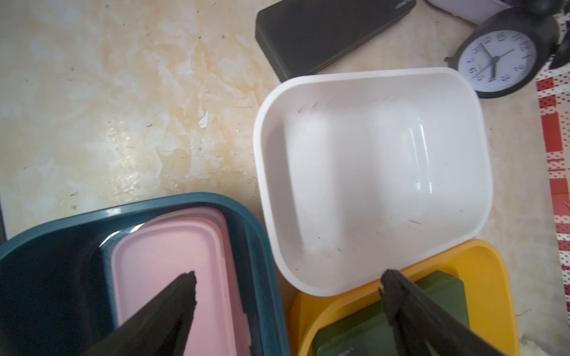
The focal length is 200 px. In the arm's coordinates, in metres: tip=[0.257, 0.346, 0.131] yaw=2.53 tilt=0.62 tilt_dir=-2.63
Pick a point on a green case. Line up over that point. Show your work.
Green case: pixel (361, 335)
Where the gripper would land: (267, 257)
Gap right in the picture ≈ 0.107 m
Gap up in the picture ≈ -0.092 m
Picture right, in the arm's axes = (cos(yaw), sin(yaw)) = (cos(2.53), sin(2.53)) = (-0.819, 0.574)
Picture up, in the arm's axes = (-sin(yaw), cos(yaw)) = (-0.574, -0.819)
Move = gap right × picture right + gap up × picture up = 0.107 × (-0.819, 0.574) + (-0.092) × (-0.574, -0.819) = (-0.035, 0.137) m
Target = tip + move = (0.257, 0.346) + (-0.035, 0.137) = (0.222, 0.483) m
Distance to move = √((-0.035)² + 0.137²) = 0.141 m
Already lined up (within 0.02 m)? 0.141 ≥ 0.02, so no
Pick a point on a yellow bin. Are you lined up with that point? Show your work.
Yellow bin: pixel (472, 261)
Where the gripper would land: (267, 257)
Gap right in the picture ≈ 0.251 m
Gap up in the picture ≈ -0.029 m
Picture right, in the arm's axes = (cos(yaw), sin(yaw)) = (cos(2.53), sin(2.53)) = (-0.819, 0.574)
Picture up, in the arm's axes = (-sin(yaw), cos(yaw)) = (-0.574, -0.819)
Move = gap right × picture right + gap up × picture up = 0.251 × (-0.819, 0.574) + (-0.029) × (-0.574, -0.819) = (-0.189, 0.168) m
Target = tip + move = (0.257, 0.346) + (-0.189, 0.168) = (0.068, 0.514) m
Distance to move = √((-0.189)² + 0.168²) = 0.253 m
Lined up (within 0.02 m)? 0.253 ≥ 0.02, so no
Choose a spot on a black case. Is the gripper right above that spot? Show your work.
Black case: pixel (307, 32)
Where the gripper would land: (267, 257)
Gap right in the picture ≈ 0.043 m
Gap up in the picture ≈ 0.195 m
Picture right, in the arm's axes = (cos(yaw), sin(yaw)) = (cos(2.53), sin(2.53)) = (-0.819, 0.574)
Picture up, in the arm's axes = (-sin(yaw), cos(yaw)) = (-0.574, -0.819)
Move = gap right × picture right + gap up × picture up = 0.043 × (-0.819, 0.574) + 0.195 × (-0.574, -0.819) = (-0.147, -0.135) m
Target = tip + move = (0.257, 0.346) + (-0.147, -0.135) = (0.110, 0.211) m
Distance to move = √((-0.147)² + (-0.135)²) = 0.200 m
Lined up (within 0.02 m)? 0.200 ≥ 0.02, so no
